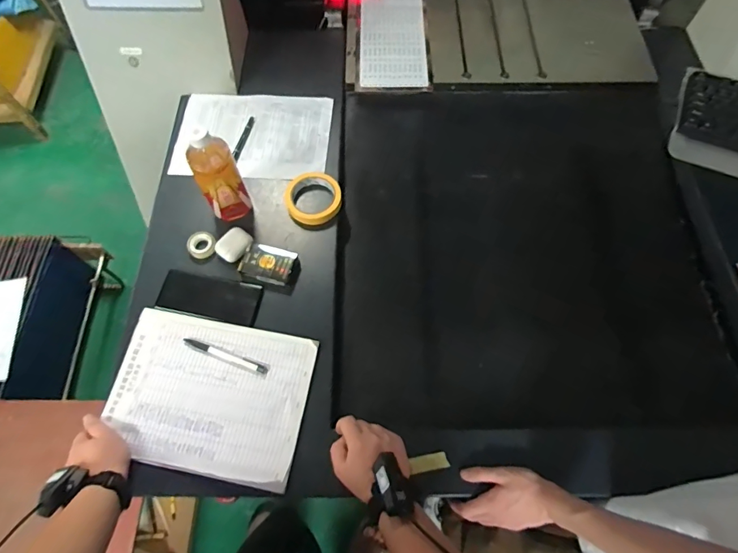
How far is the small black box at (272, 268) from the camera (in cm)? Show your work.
Edge pixels: (241, 259), (298, 276)
Real size ≈ 9.9 cm
Apparent size = √((298 − 241)² + (276 − 259)²) = 59 px
Focal length ≈ 430 px
Distance = focal length × real size ÷ apparent size = 430 × 9.9 ÷ 59 = 72.2 cm
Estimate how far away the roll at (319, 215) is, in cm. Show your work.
Edge pixels: (283, 199), (342, 199)
Real size ≈ 10.5 cm
Apparent size = 342 − 283 = 59 px
Distance = focal length × real size ÷ apparent size = 430 × 10.5 ÷ 59 = 76.5 cm
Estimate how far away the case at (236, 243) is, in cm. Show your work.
Edge pixels: (245, 230), (222, 259)
Real size ≈ 6.2 cm
Apparent size = √((245 − 222)² + (259 − 230)²) = 37 px
Distance = focal length × real size ÷ apparent size = 430 × 6.2 ÷ 37 = 72.1 cm
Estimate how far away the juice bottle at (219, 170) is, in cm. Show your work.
Edge pixels: (198, 129), (236, 220)
Real size ≈ 16.0 cm
Apparent size = √((236 − 198)² + (220 − 129)²) = 99 px
Distance = focal length × real size ÷ apparent size = 430 × 16.0 ÷ 99 = 69.5 cm
